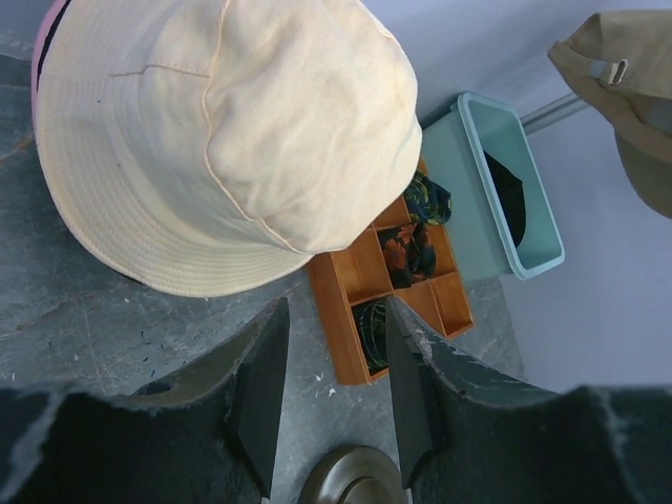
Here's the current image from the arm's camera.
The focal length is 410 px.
If someone named the wrong side of the beige hat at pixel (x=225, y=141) for the pink brim from the camera's view, which side would a correction say: left or right? Answer: left
A vertical line sweeps across the photo from left to right. Which does it reach last, the pink brim or the beige hat? Answer: the beige hat
